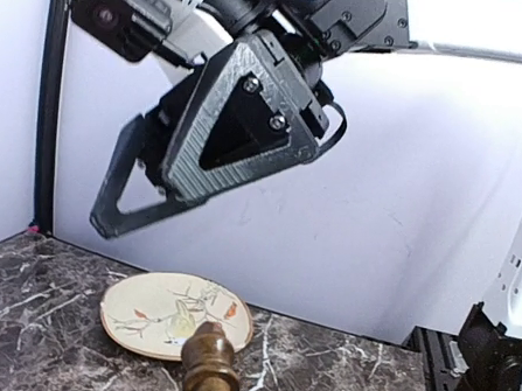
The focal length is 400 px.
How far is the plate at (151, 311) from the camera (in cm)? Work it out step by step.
Actual span ≈ 19.3 cm
Edges: (101, 316), (250, 316)
Span in pixels = 250 - 101 = 149 px
Depth = focal length · actual span / span in pixels = 400 · 19.3 / 149 = 51.8 cm
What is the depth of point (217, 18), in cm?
24.7
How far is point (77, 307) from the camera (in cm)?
51.7
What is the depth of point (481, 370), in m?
0.326
